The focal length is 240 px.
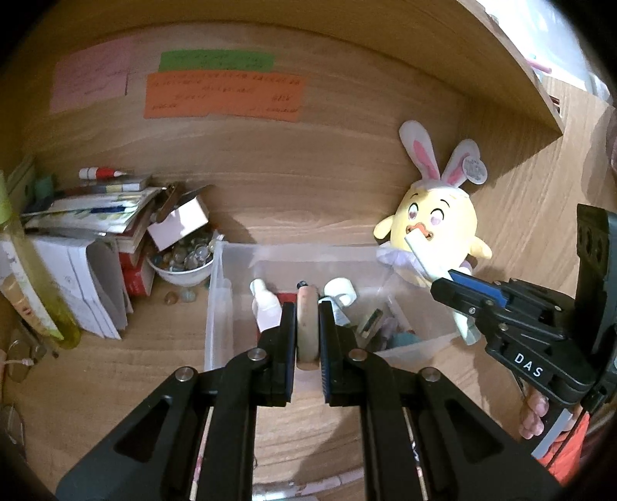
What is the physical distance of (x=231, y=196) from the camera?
32.5 cm

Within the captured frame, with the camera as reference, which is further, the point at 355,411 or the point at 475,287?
the point at 355,411

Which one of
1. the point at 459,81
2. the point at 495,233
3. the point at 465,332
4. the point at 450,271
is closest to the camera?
the point at 465,332

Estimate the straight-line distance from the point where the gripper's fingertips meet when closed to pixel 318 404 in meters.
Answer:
0.144

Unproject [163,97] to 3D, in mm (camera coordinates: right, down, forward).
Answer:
(-181, -190, 210)

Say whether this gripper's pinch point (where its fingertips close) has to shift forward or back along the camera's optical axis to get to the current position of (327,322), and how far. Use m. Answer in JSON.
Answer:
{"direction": "back", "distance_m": 0.032}

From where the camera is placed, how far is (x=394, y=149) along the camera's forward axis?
35.8 cm

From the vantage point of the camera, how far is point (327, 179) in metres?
0.358

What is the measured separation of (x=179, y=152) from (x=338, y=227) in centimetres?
28.8

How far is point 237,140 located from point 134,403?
1.103ft

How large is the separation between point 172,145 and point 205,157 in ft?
0.165

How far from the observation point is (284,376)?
6.7 cm

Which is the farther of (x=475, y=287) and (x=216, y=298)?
(x=216, y=298)

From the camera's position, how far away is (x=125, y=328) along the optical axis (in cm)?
21.3

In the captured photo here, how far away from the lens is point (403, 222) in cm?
36.5

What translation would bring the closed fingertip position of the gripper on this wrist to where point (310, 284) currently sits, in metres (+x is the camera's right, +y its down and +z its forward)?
(0.004, 0.016, 0.203)

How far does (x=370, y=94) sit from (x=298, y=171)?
0.164m

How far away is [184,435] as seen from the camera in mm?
40

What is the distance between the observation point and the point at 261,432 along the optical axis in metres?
0.168

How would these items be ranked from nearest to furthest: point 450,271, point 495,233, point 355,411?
point 450,271, point 355,411, point 495,233

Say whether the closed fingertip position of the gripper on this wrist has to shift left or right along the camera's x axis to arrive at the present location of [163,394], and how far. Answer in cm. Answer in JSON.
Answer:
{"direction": "left", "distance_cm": 4.2}

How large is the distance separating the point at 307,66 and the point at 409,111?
0.608 ft

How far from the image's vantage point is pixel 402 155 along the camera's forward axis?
1.202 feet

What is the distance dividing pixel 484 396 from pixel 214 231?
447mm

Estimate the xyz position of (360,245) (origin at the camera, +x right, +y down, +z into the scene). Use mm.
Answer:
(103, -8, 460)

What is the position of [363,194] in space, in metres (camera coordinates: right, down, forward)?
(0.095, -0.094, 0.395)

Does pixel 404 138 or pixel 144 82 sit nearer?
pixel 144 82
